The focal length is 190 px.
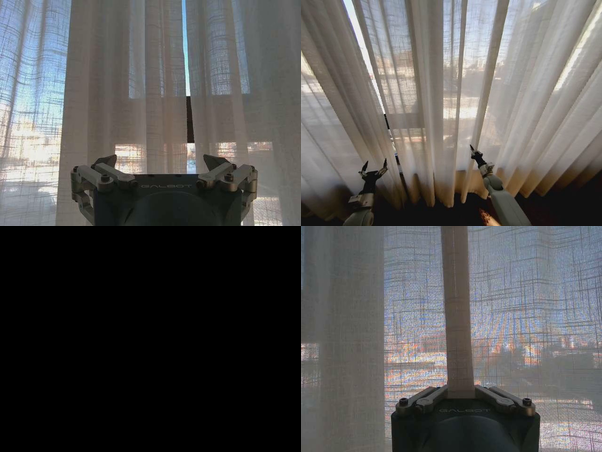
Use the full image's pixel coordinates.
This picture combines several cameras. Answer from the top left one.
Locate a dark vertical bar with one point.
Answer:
(190, 120)

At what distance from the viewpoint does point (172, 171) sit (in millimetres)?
381
